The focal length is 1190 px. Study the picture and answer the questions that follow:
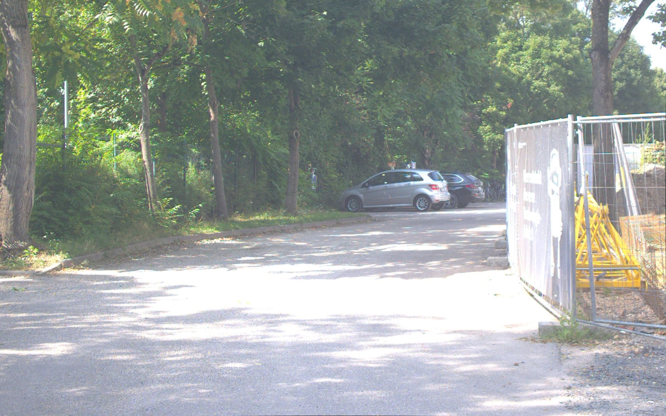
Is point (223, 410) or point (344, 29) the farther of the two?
point (344, 29)

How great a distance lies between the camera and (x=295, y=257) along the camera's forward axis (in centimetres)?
2007

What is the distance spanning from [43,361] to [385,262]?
9.76m

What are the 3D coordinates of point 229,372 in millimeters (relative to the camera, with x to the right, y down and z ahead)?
(-775, 1282, 9067)

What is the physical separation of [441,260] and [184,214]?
10279 mm

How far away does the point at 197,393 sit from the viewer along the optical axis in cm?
826

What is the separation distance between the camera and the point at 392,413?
7.51 m

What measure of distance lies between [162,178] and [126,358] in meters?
14.5

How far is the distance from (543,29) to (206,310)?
57.6 metres

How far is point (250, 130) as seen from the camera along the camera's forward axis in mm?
40303

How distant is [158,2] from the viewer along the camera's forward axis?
1738 cm

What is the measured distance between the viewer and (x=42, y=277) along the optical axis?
1654 cm

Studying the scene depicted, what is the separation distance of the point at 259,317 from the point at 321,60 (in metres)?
17.6

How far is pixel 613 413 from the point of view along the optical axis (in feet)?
24.8

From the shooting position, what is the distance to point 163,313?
12850 millimetres

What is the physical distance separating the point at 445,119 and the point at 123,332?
1678 inches

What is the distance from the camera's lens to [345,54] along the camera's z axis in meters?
32.4

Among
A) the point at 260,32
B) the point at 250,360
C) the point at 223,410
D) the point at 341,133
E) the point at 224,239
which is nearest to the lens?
the point at 223,410

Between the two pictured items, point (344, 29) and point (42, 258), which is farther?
point (344, 29)

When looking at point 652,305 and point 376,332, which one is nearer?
point 376,332

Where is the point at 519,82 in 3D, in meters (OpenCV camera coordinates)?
(10.30, -6.61, 65.08)

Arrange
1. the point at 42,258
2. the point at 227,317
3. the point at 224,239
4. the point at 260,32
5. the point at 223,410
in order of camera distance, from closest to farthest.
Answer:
the point at 223,410 < the point at 227,317 < the point at 42,258 < the point at 224,239 < the point at 260,32

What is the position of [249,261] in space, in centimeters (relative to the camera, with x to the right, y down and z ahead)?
(-132, 93, 1927)
